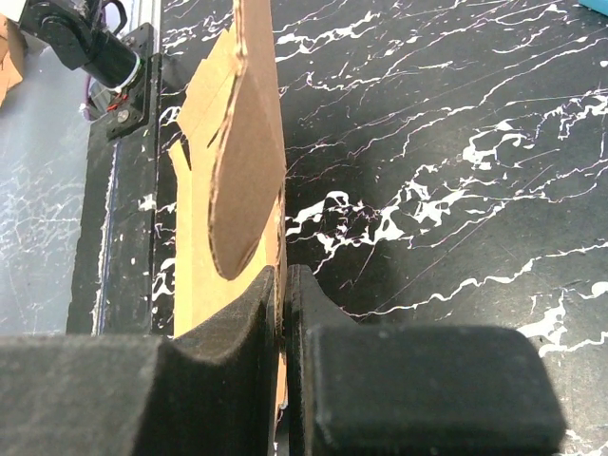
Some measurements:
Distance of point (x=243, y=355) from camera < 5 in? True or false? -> true
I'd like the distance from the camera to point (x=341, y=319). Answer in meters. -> 0.088
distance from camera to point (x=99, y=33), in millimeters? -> 461
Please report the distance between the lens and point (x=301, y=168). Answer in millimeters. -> 341
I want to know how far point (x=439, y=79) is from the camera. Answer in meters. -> 0.309
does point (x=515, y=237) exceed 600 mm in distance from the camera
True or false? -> false
